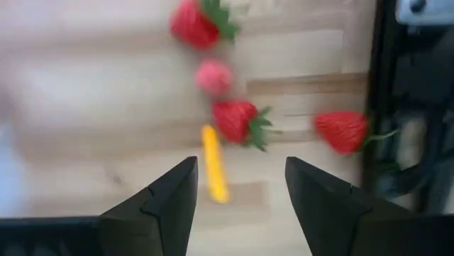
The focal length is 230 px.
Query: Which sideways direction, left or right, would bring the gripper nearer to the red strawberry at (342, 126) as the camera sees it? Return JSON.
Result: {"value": "right"}
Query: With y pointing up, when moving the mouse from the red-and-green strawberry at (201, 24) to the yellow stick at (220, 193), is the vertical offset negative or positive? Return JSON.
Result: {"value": "negative"}
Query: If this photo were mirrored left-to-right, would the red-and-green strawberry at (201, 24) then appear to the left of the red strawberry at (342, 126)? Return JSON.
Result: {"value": "no"}
